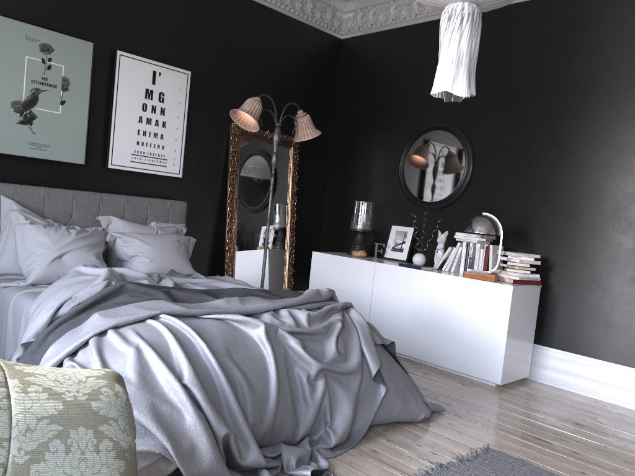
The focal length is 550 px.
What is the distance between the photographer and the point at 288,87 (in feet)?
21.0

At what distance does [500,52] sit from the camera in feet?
17.7

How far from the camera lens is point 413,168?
604cm

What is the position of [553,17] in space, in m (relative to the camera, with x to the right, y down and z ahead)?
(2.16, -2.12, 5.03)

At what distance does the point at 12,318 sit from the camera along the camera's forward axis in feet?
12.1

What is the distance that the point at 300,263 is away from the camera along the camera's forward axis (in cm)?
687

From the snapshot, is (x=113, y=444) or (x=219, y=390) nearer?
(x=113, y=444)

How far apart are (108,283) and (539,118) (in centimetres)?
403

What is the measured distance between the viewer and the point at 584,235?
479 cm

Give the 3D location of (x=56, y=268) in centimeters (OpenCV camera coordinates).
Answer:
(-192, 14, 403)

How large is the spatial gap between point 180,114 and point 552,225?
3677mm

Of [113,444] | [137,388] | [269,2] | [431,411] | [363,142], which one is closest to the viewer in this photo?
[113,444]

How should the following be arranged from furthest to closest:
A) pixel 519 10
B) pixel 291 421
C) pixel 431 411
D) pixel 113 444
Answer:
pixel 519 10 → pixel 431 411 → pixel 291 421 → pixel 113 444

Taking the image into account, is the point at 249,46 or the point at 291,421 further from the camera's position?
the point at 249,46

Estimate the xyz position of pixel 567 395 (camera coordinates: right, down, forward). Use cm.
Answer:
(212, 124, 467)

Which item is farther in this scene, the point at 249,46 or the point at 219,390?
the point at 249,46

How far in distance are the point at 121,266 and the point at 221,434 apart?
2706 mm

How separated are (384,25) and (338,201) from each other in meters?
2.13

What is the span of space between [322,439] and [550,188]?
10.7ft

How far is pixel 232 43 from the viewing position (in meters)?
5.80

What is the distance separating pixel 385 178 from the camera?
20.9 ft

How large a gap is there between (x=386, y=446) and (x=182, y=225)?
10.2 ft

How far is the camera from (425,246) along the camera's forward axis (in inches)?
234
